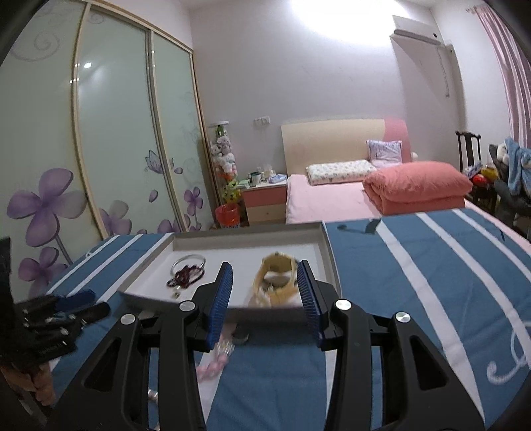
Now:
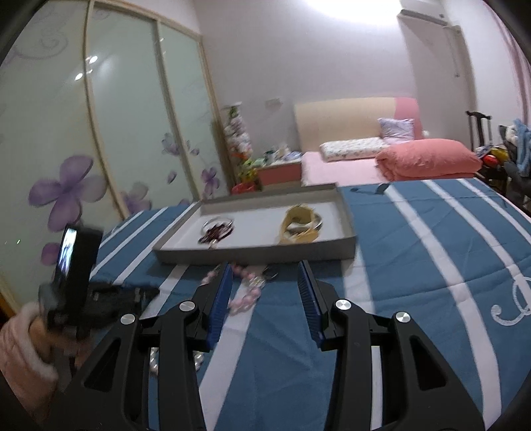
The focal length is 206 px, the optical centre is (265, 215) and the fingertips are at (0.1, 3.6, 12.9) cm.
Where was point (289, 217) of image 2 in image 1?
[266, 267]
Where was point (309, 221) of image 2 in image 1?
[289, 270]
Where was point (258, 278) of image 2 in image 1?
[227, 342]
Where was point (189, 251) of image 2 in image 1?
[154, 301]
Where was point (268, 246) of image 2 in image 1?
[237, 308]
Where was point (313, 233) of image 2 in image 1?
[292, 290]
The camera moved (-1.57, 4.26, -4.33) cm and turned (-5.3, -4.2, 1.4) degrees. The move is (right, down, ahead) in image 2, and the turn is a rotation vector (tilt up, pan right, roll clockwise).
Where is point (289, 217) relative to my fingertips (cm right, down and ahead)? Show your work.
In image 1: (266, 267)
Lens distortion: small
Without the rotation = (266, 267) rotated by (5.3, 4.2, -1.4) degrees = (282, 247)
Disparity in y = 247 - 217 = 30 px
Pixels from centre = 247 - 215 = 32 px
Depth = (focal length × move down - pixels from centre × move ahead) / disparity = (206 × 4.26 - 32 × (-4.33)) / 30 = (877.56 - (-138.56)) / 30 = 1016.12 / 30 = 33.9 cm
Right of the camera ≈ 4.0 cm
Down from the camera ≈ 0.5 cm
From the fingertips = (right, down, depth) - fingertips = (4.0, 0.5, 33.9) - (0.1, 3.6, 12.9) = (3.9, -3.1, 21.0) cm
Between the fingers? no
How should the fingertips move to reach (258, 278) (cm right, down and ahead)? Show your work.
In image 1: (227, 342)
Lens distortion: too large to triangulate
Estimated depth ≈ 24.7 cm
Right of the camera ≈ -0.9 cm
Down from the camera ≈ 8.0 cm
From the fingertips = (right, down, depth) - fingertips = (-0.9, 8.0, 24.7) - (0.1, 3.6, 12.9) = (-1.0, 4.4, 11.8) cm
Between the fingers? no
